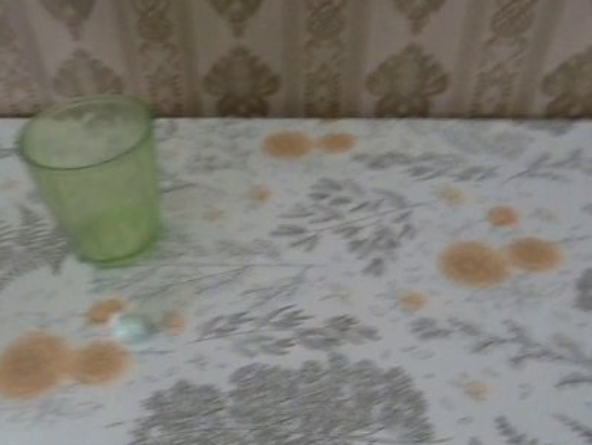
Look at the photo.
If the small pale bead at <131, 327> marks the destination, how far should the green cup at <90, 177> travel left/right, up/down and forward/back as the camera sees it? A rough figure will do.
2 centimetres right, 9 centimetres down, 2 centimetres forward
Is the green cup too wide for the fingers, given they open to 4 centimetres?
Yes
